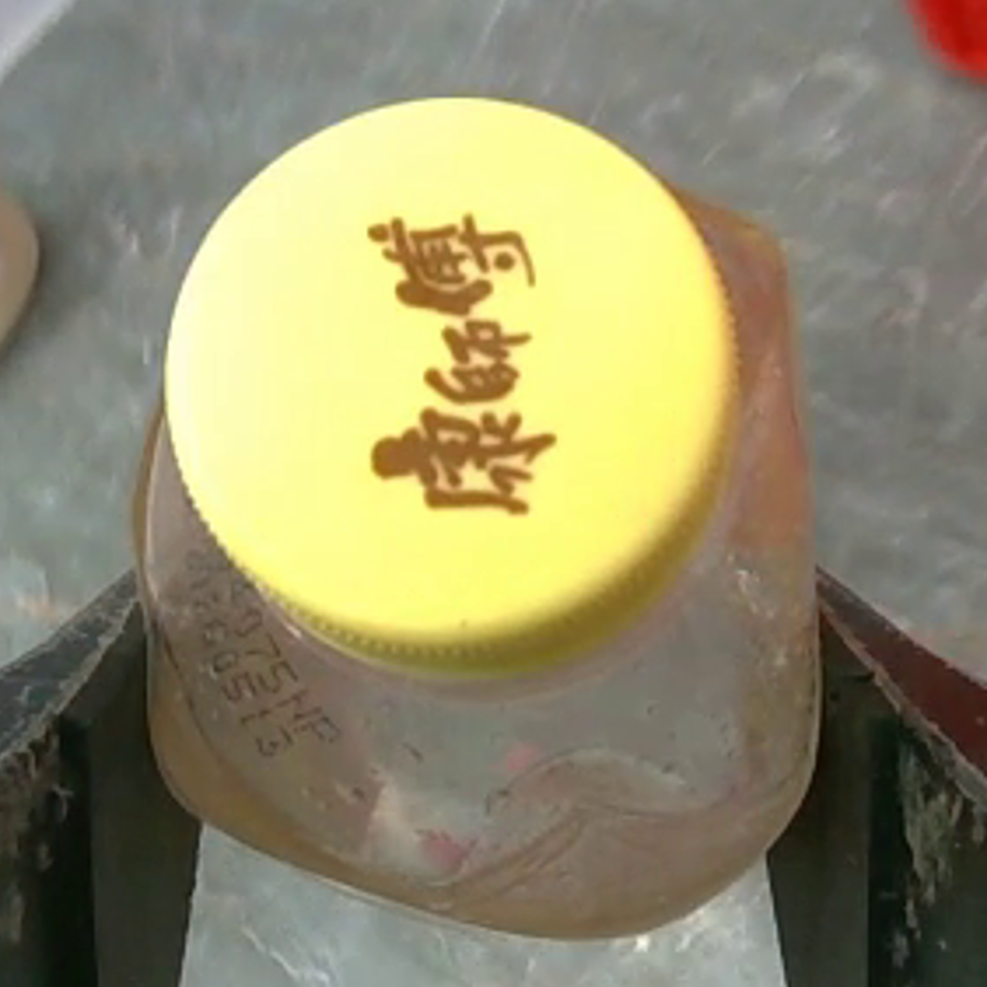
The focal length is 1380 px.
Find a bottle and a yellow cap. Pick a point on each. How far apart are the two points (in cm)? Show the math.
Bottle: pixel (474, 495), depth ≈ 6.6 cm
Yellow cap: pixel (449, 351), depth ≈ 6.8 cm
Offset in the image plane ≈ 0.7 cm
Depth offset = 6.8 - 6.6 = 0.2 cm
Distance = √(offset in the image plane² + depth offset²) = √(0.7² + 0.2²) = 0.7 cm
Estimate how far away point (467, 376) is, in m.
0.07
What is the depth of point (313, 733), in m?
0.10
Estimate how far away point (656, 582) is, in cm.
6.6
